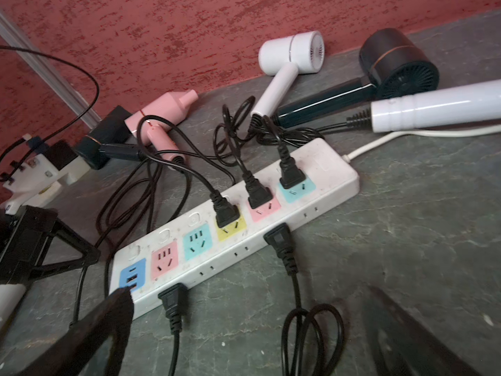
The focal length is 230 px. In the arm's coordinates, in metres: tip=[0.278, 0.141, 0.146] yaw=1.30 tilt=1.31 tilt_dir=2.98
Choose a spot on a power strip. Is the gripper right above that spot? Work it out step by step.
Power strip: pixel (186, 251)
Spot straight below the gripper: (314, 368)
Offset right in the image: about -0.115 m
Offset up in the image: about 0.099 m
Image right, in the arm's axes = (cos(yaw), sin(yaw)) = (cos(1.30), sin(1.30)) = (0.267, 0.964)
Image up, in the arm's axes = (-sin(yaw), cos(yaw)) = (-0.964, 0.267)
Move = offset right * image right + offset up * image up = -0.115 * (0.267, 0.964) + 0.099 * (-0.964, 0.267) = (-0.126, -0.084) m
New position = tip + move = (0.278, 0.141) + (-0.126, -0.084) = (0.152, 0.057) m
Length of the move = sqrt((-0.126)^2 + (-0.084)^2) = 0.151 m
Lined up (within 0.02 m)? 0.151 >= 0.02, so no
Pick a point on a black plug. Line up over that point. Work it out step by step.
Black plug: pixel (277, 238)
Spot straight below the gripper: (314, 368)
Offset right in the image: about -0.014 m
Offset up in the image: about 0.096 m
Image right, in the arm's axes = (cos(yaw), sin(yaw)) = (cos(1.30), sin(1.30)) = (0.267, 0.964)
Image up, in the arm's axes = (-sin(yaw), cos(yaw)) = (-0.964, 0.267)
Move = offset right * image right + offset up * image up = -0.014 * (0.267, 0.964) + 0.096 * (-0.964, 0.267) = (-0.096, 0.012) m
New position = tip + move = (0.278, 0.141) + (-0.096, 0.012) = (0.182, 0.153) m
Length of the move = sqrt((-0.096)^2 + 0.012^2) = 0.097 m
Lined up before the move (within 0.02 m)? 0.097 >= 0.02, so no
